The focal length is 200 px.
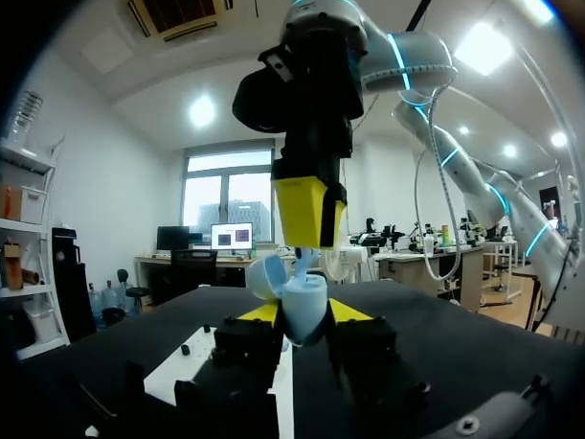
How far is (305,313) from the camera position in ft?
0.286

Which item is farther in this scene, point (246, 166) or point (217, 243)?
point (246, 166)

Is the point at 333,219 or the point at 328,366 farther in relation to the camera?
the point at 328,366

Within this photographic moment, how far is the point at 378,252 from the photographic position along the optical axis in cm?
164.7

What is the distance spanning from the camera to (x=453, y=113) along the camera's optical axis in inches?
66.14

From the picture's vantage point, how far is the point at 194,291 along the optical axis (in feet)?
1.848

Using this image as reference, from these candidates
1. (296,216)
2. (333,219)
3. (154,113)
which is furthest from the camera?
(154,113)

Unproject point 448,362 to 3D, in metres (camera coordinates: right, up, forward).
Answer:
(0.173, -0.161, 0.130)

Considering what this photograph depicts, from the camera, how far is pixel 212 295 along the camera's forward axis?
1.748 ft

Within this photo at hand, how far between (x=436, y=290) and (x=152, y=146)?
385.4cm

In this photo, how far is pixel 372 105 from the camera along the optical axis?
1.975 meters

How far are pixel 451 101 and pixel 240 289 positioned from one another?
8.826ft

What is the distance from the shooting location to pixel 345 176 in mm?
2838

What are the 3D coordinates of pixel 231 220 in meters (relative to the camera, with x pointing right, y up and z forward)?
(-0.933, -0.019, 2.974)

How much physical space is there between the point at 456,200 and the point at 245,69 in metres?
3.636

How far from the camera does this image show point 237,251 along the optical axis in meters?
2.273

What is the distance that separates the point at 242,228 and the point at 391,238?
1579 mm
